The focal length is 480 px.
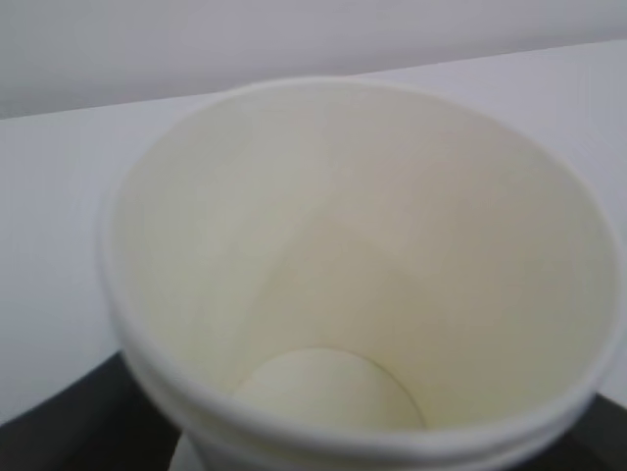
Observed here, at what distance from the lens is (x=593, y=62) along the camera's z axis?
0.358 m

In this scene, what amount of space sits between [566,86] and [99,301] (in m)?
0.310

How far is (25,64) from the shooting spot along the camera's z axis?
26.5 centimetres

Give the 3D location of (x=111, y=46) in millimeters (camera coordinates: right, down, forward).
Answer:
(-114, -97, 274)

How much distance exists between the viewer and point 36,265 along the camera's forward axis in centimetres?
17.9

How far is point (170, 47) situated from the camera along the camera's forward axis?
0.286 metres

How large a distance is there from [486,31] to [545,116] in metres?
0.103

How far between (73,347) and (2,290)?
0.129ft

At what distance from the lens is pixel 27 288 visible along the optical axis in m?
0.171

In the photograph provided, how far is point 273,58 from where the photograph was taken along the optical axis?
0.312m

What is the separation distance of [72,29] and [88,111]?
0.044m

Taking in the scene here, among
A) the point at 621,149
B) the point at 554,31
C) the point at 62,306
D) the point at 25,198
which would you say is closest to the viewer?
the point at 62,306

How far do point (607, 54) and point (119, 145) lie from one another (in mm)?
358

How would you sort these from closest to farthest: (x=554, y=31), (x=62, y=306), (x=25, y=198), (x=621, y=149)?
(x=62, y=306) → (x=25, y=198) → (x=621, y=149) → (x=554, y=31)

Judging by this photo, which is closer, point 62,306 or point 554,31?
point 62,306

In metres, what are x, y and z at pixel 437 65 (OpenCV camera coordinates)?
(0.087, -0.108, 0.340)

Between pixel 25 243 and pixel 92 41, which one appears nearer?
pixel 25 243

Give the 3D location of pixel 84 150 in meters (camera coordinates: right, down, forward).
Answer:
(-0.111, -0.033, 0.237)

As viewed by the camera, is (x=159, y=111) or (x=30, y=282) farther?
(x=159, y=111)

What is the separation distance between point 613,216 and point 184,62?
245 mm

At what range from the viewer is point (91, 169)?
0.225m

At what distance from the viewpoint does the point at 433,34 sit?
0.343 metres

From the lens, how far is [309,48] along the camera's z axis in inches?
12.45
